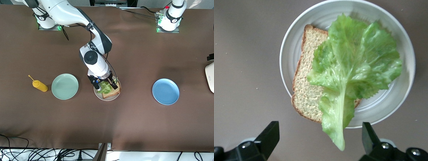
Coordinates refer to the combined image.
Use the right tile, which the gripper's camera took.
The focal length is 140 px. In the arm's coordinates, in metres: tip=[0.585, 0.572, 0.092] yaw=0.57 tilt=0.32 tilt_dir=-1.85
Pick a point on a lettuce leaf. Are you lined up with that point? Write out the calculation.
Lettuce leaf: at (354, 71)
Going straight down, the gripper lands at: (329, 109)
Error right in the picture ≈ 0.031 m
Error up in the picture ≈ 0.052 m
Picture right, in the arm's axes = (cos(yaw), sin(yaw)) = (cos(0.57), sin(0.57)) = (0.842, 0.540)
Picture up, in the arm's axes = (-sin(yaw), cos(yaw)) = (-0.540, 0.842)
Move = error right × picture right + error up × picture up = 0.031 × (0.842, 0.540) + 0.052 × (-0.540, 0.842) = (-0.002, 0.061) m
Target = tip + move = (0.585, 0.572) + (-0.002, 0.061) = (0.583, 0.633) m
Length of the move = √((-0.002)² + 0.061²) = 0.061 m
Lined up (within 0.02 m)? 0.061 ≥ 0.02, so no
